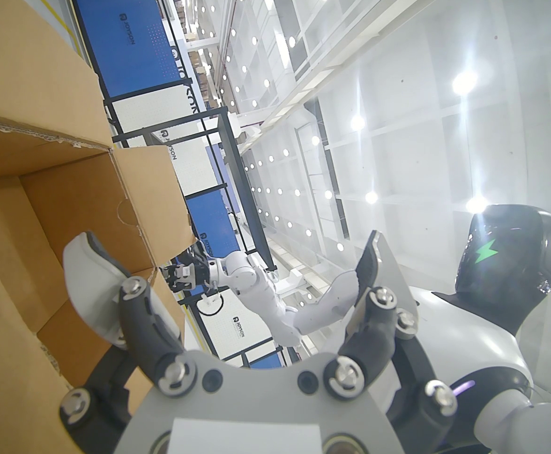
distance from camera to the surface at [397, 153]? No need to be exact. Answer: The surface at [397, 153] sits about 15ft away.
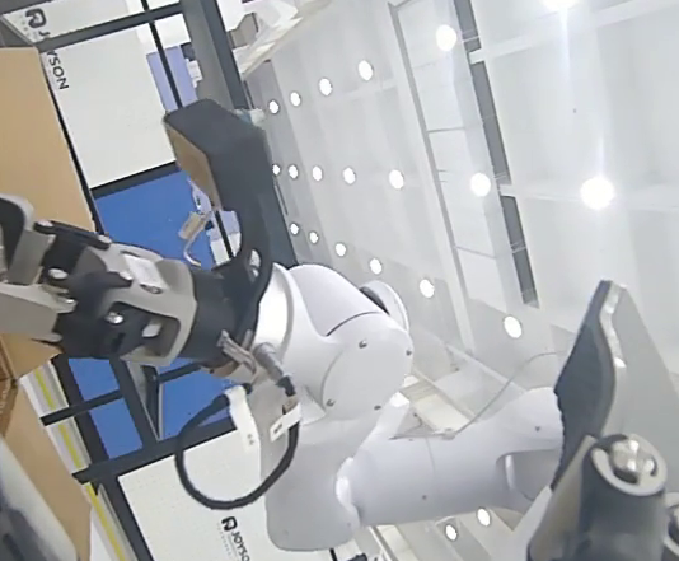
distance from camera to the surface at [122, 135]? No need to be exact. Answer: The surface at [122, 135] sits about 9ft away.
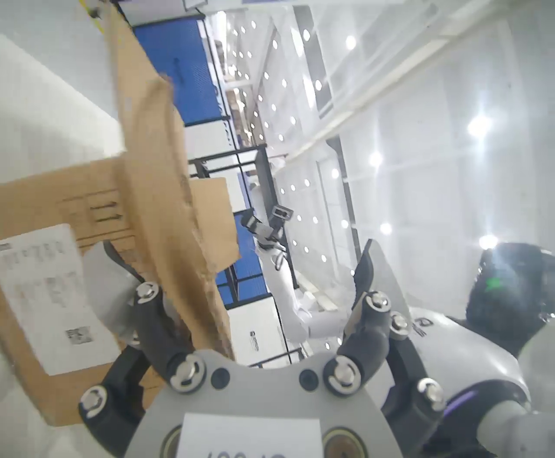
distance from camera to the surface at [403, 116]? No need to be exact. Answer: The surface at [403, 116] sits about 14ft away.
